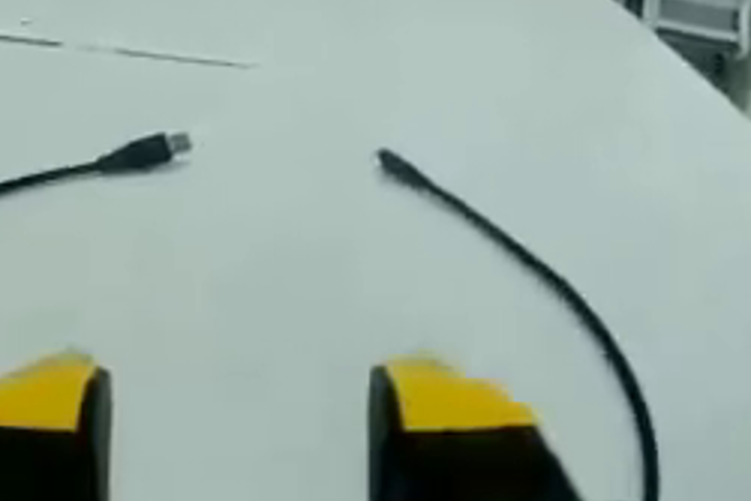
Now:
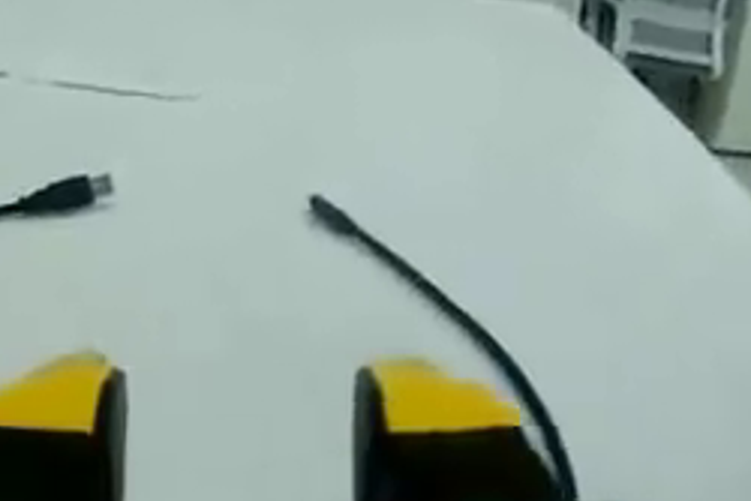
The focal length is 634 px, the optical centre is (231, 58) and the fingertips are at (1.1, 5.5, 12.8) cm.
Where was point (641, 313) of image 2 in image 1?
[688, 260]
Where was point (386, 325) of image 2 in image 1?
[453, 276]
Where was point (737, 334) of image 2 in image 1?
out of view
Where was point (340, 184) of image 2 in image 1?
[404, 140]
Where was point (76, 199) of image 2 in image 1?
[155, 157]
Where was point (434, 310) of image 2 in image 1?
[507, 258]
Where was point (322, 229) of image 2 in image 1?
[393, 182]
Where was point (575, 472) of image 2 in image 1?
[645, 403]
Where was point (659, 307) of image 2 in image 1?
[704, 254]
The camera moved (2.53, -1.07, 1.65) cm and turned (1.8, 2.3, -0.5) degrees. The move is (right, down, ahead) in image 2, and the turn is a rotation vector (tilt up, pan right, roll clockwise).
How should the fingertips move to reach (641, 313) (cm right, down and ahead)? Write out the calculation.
Same point in image 1: (688, 260)
Lens distortion: too large to triangulate
Depth: about 24.6 cm
Right of the camera: about 20.2 cm
Down from the camera: about 12.6 cm
From the fingertips = (right, down, depth) - fingertips = (20.2, 12.6, 24.6) - (1.1, 5.5, 12.8) = (19.1, 7.1, 11.8) cm
Between the fingers? no
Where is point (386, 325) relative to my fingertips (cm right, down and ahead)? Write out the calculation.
Same point in image 1: (453, 276)
Lens distortion: too large to triangulate
Depth: about 25.5 cm
Right of the camera: about 6.8 cm
Down from the camera: about 11.7 cm
From the fingertips = (right, down, depth) - fingertips = (6.8, 11.7, 25.5) - (1.1, 5.5, 12.8) = (5.7, 6.2, 12.7) cm
Between the fingers? no
